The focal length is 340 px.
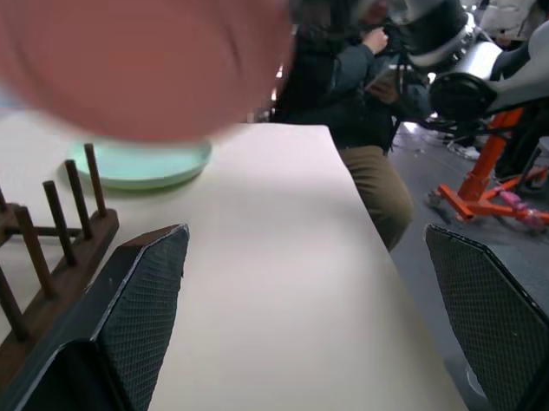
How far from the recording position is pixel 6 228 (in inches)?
13.16

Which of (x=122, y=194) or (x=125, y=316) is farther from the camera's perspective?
(x=122, y=194)

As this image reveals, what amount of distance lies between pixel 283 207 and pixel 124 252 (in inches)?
13.92

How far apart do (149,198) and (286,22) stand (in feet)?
0.899

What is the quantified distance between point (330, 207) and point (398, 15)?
22.2 cm

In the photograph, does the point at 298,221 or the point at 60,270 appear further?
the point at 298,221

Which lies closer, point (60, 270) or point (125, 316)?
point (125, 316)

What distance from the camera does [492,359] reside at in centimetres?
7.1

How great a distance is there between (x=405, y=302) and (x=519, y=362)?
0.260 m

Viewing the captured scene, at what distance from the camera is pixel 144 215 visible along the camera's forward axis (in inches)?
15.53

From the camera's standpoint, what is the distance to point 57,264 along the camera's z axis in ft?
1.018

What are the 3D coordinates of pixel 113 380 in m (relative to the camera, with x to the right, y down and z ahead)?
(-0.028, 0.031, 0.059)

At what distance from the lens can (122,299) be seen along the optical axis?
0.208 feet

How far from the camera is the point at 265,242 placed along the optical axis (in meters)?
0.366

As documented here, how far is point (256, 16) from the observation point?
0.230m

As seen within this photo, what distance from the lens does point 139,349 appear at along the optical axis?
67 mm

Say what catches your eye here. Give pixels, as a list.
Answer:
- person (361,93)
- orange stand (483,183)

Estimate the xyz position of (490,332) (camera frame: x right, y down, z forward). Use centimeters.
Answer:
(4.6, 2.7, 7.2)
